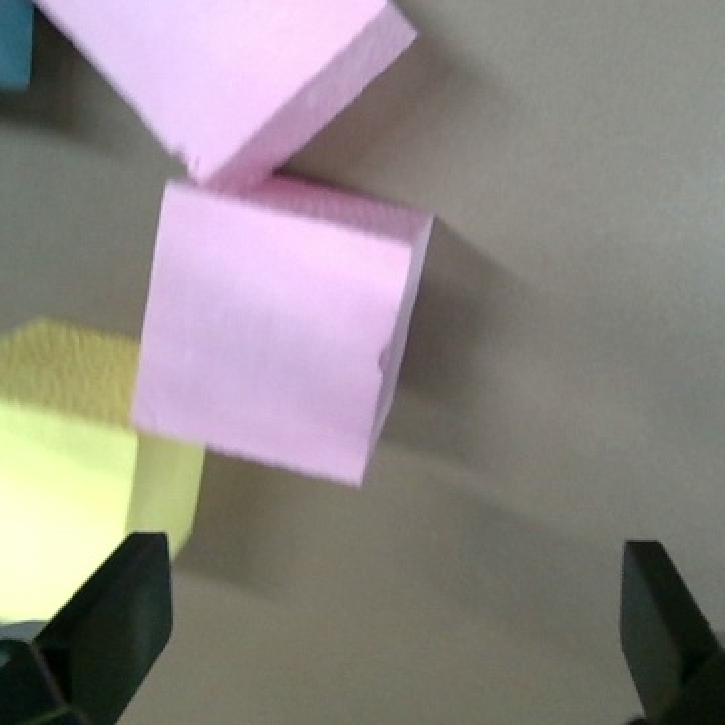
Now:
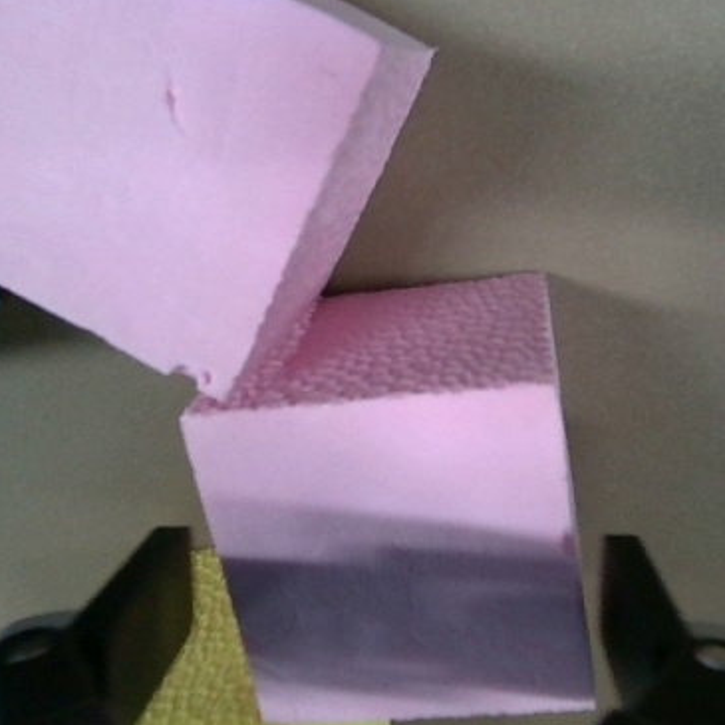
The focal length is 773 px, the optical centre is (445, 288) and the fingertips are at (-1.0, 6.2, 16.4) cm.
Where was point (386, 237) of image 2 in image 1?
[337, 149]
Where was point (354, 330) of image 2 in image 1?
[294, 192]
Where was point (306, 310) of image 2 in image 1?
[268, 168]
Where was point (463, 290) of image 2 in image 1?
[375, 201]
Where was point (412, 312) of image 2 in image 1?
[336, 198]
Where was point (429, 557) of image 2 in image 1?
[289, 340]
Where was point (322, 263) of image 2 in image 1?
[291, 137]
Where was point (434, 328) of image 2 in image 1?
[347, 207]
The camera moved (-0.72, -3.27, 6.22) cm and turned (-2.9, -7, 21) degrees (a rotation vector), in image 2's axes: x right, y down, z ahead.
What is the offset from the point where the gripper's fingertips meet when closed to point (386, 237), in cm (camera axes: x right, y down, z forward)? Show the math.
In image 1: (337, 149)
Lens distortion: small
With the camera's turn undone = (337, 149) rotated by (2.9, 7, -21) degrees = (380, 142)
Parallax in y = 142 − 237 = -95 px
Pixels from centre = 142 − 288 = -146 px
Depth = (focal length × move down − pixels from centre × move ahead) ÷ parallax = (773 × (-3.27) − (-146) × 6.22) ÷ (-95) = (-2527.71 − (-908.12)) ÷ (-95) = -1619.59 ÷ (-95) = 17.0 cm
Right of the camera = (x − centre x) × depth ÷ focal length = (386 − 445) × 17.0 ÷ 773 = -1.3 cm
Down from the camera = (y − centre y) × depth ÷ focal length = (237 − 288) × 17.0 ÷ 773 = -1.1 cm
Offset = (right, down, depth) − fingertips = (-1.3, -1.1, 17.0) − (-1.0, 6.2, 16.4) = (-0.3, -7.3, 0.6) cm
Between the fingers? no
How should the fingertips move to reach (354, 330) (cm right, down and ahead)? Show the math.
In image 1: (294, 192)
Lens distortion: small
With the camera's turn undone = (294, 192) rotated by (2.9, 7, -21) degrees = (357, 198)
Parallax in y = 198 − 330 = -132 px
Pixels from centre = 198 − 288 = -90 px
Depth = (focal length × move down − pixels from centre × move ahead) ÷ parallax = (773 × (-3.27) − (-90) × 6.22) ÷ (-132) = (-2527.71 − (-559.8)) ÷ (-132) = -1967.91 ÷ (-132) = 14.9 cm
Right of the camera = (x − centre x) × depth ÷ focal length = (354 − 445) × 14.9 ÷ 773 = -1.8 cm
Down from the camera = (y − centre y) × depth ÷ focal length = (330 − 288) × 14.9 ÷ 773 = 0.8 cm
Offset = (right, down, depth) − fingertips = (-1.8, 0.8, 14.9) − (-1.0, 6.2, 16.4) = (-0.8, -5.4, -1.5) cm
Between the fingers? no
